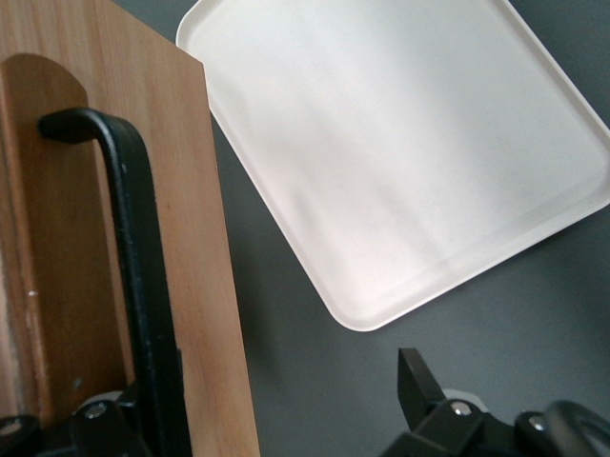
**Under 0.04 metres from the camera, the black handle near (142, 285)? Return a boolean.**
False

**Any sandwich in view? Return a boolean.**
False

